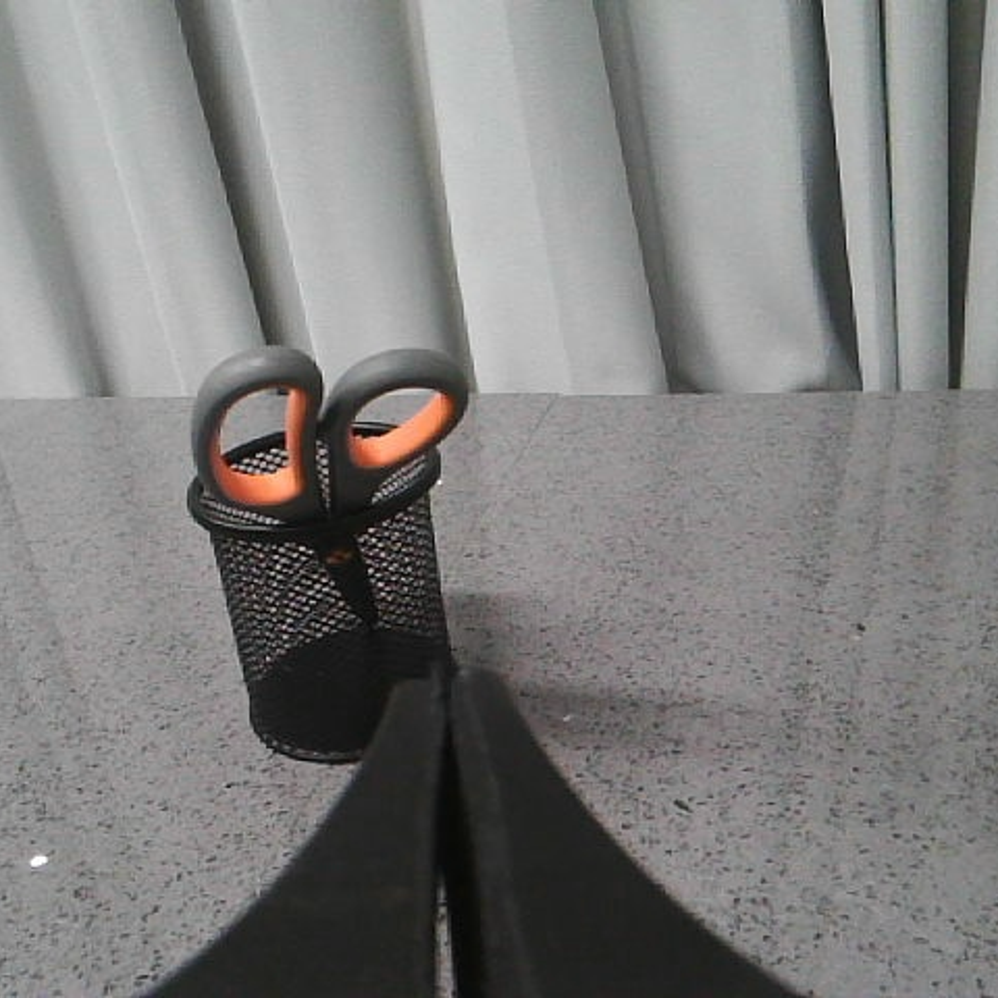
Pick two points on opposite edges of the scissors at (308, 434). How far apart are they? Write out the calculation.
Physical size: about 7.4 cm
Edges: (191, 432), (441, 438)
Size in the image = sqrt((441 - 191)^2 + (438 - 432)^2) = 250 px
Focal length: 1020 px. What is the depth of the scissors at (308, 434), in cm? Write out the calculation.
Distance = focal length * physical size / size in the image = 1020 * 7.4 / 250 = 30.2 cm
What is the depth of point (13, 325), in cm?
78.6
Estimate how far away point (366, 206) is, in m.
0.667
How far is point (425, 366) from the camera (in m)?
0.280
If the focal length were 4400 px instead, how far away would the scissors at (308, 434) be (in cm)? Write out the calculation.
Distance = focal length * physical size / size in the image = 4400 * 7.4 / 250 = 130.2 cm
